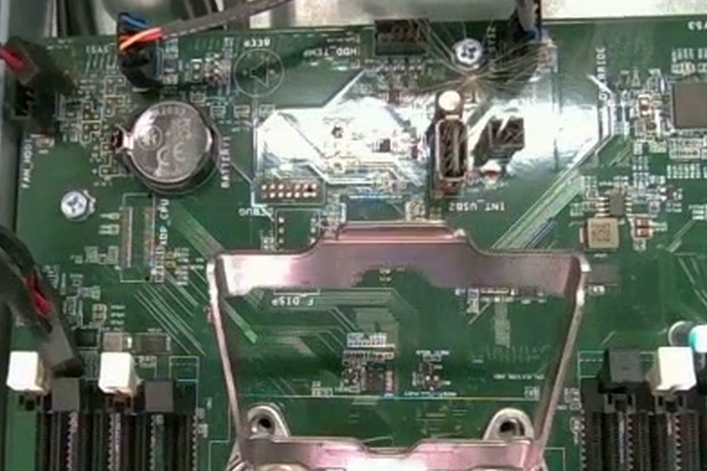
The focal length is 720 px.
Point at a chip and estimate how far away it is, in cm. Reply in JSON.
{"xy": [698, 99], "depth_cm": 16.3}
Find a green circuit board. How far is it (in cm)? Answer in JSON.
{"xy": [626, 141], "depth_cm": 16.4}
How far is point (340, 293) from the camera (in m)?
0.17
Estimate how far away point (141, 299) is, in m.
0.17
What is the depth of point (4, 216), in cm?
17.4
